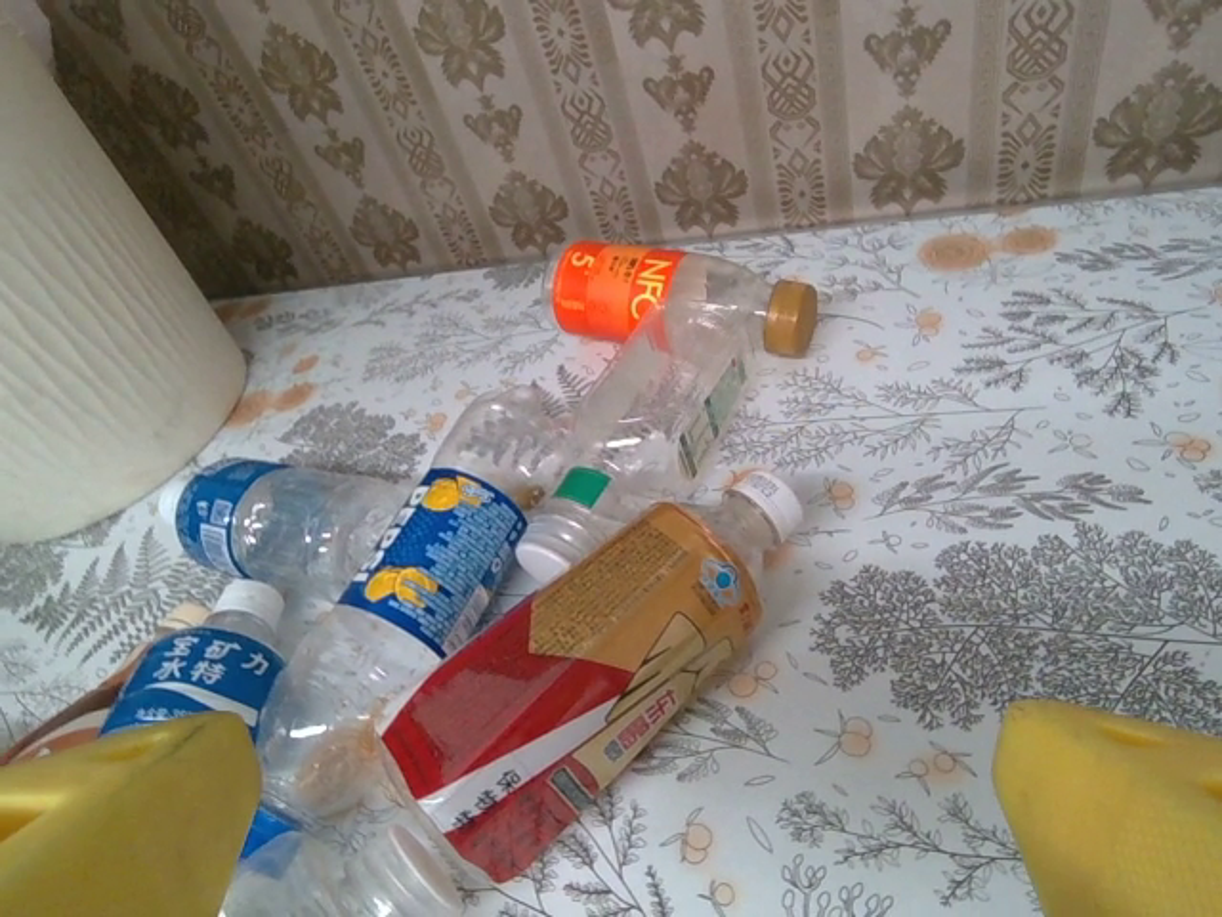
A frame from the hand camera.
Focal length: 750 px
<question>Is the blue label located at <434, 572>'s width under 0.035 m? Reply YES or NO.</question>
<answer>NO</answer>
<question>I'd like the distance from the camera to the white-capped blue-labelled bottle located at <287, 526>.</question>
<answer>359 mm</answer>
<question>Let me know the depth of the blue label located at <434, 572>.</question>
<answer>315 mm</answer>
